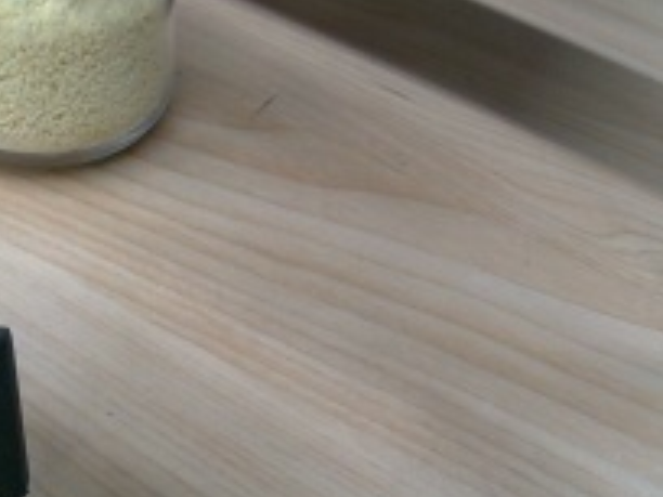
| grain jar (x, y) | x=30, y=34 |
